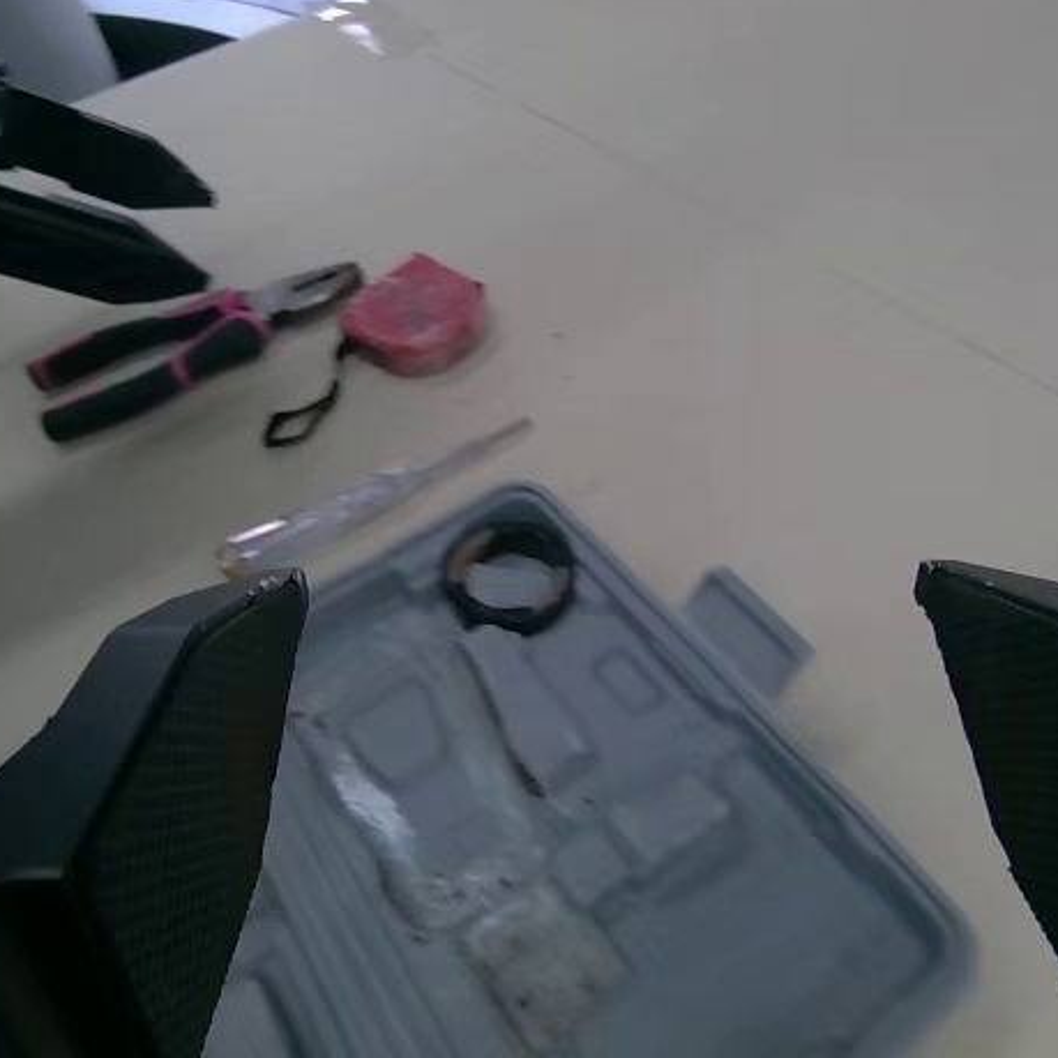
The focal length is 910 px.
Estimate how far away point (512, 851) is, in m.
0.25
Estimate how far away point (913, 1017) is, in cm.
20.8
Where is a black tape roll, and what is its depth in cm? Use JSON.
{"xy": [533, 540], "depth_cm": 31.1}
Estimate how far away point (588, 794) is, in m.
0.25
